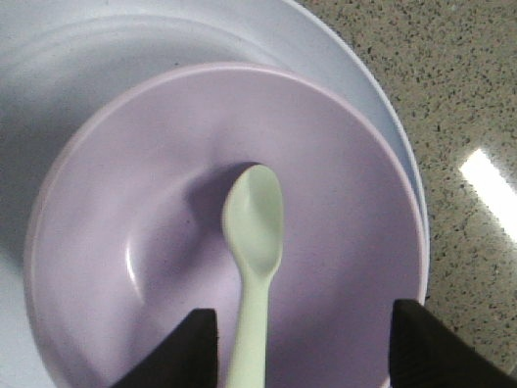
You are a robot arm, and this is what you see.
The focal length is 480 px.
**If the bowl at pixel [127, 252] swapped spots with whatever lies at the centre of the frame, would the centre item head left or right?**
left

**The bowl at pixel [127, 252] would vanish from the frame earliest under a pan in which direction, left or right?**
right

